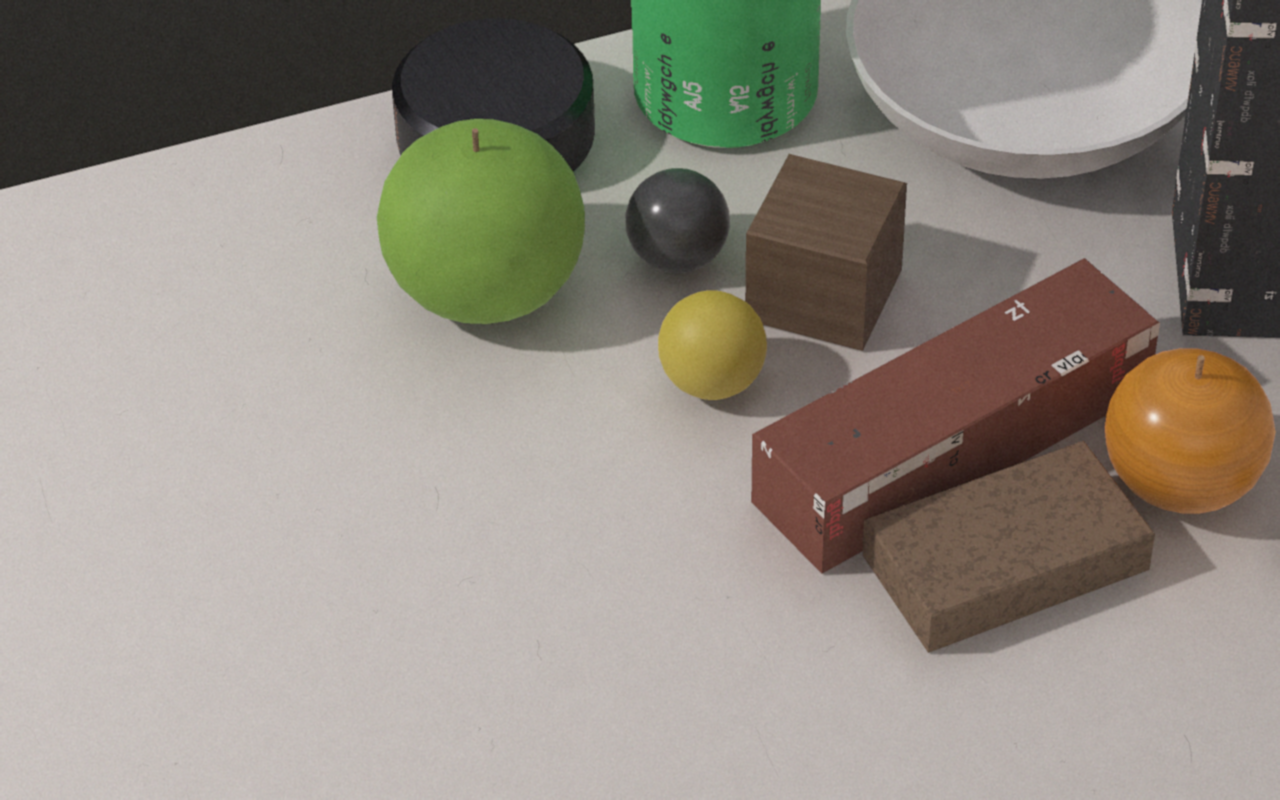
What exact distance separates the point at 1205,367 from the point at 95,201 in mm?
472

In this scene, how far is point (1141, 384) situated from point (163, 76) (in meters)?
0.784

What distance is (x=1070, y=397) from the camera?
1.237 m

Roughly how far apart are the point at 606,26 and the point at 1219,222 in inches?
28.46

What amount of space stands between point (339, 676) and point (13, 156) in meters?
0.723

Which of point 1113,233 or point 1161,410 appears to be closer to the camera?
point 1161,410

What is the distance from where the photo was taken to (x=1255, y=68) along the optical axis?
1.190m

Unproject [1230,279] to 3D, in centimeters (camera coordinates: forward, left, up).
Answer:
(126.8, -23.2, 4.7)

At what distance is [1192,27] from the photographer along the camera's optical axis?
1373 millimetres

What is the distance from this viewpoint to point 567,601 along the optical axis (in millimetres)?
1201

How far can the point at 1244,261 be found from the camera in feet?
4.135

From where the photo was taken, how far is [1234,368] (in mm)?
1204

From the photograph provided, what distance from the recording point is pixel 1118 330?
123.9 cm

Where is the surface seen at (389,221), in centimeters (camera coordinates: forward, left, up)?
(126.7, 9.8, 7.0)

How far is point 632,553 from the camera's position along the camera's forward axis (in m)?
1.217

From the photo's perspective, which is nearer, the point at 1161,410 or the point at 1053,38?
the point at 1161,410

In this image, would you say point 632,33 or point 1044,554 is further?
point 632,33

